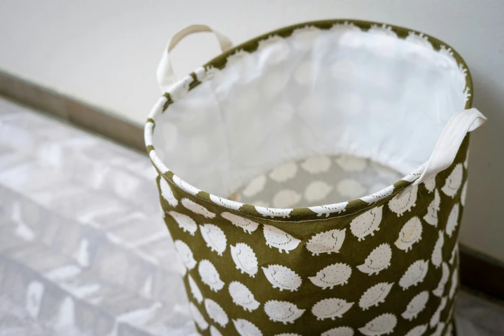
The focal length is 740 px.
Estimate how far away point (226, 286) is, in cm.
77.9
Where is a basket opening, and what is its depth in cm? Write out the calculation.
Location: (312, 107)
Opposite edges: (152, 140), (464, 78)
Span in the image = sqrt((464 - 152)^2 + (140 - 78)^2) = 318 px
Physical span ≈ 40.9 cm
Depth = focal length * physical span / span in the image = 740 * 40.9 / 318 = 95.2 cm
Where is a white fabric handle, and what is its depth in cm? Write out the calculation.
Location: (166, 61)
Opposite edges: (157, 74), (212, 29)
Span in the image = sqrt((212 - 157)^2 + (74 - 29)^2) = 71 px
Physical span ≈ 8.3 cm
Depth = focal length * physical span / span in the image = 740 * 8.3 / 71 = 86.5 cm
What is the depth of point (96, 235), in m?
1.154
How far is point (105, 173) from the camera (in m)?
1.271
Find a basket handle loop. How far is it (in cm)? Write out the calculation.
Location: (450, 141)
Opposite edges: (412, 185), (476, 109)
Span in the image = sqrt((476 - 412)^2 + (185 - 109)^2) = 99 px
Physical span ≈ 9.2 cm
Depth = focal length * physical span / span in the image = 740 * 9.2 / 99 = 68.8 cm
